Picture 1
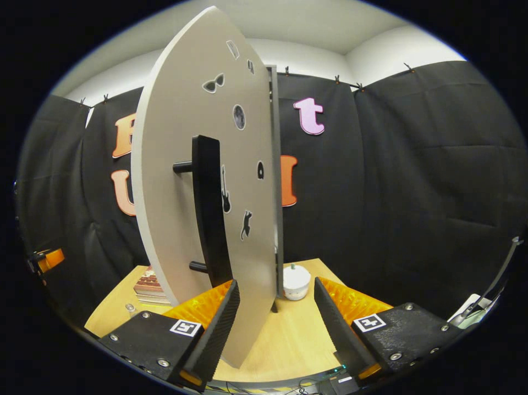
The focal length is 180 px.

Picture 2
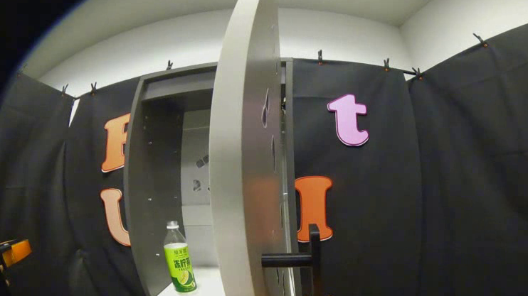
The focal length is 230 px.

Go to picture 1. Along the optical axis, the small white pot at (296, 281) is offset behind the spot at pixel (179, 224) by 0.472 m.
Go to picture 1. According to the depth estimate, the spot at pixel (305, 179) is 1.095 m from the camera.
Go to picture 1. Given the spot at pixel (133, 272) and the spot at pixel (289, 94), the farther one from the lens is the spot at pixel (289, 94).
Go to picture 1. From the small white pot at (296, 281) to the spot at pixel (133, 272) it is 1.032 m.
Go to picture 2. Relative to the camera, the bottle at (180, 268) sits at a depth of 0.500 m.
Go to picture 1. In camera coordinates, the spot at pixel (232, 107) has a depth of 0.251 m.
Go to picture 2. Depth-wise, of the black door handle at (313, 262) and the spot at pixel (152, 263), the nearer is the black door handle at (313, 262).
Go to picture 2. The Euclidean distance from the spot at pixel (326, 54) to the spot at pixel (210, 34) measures 0.751 m.
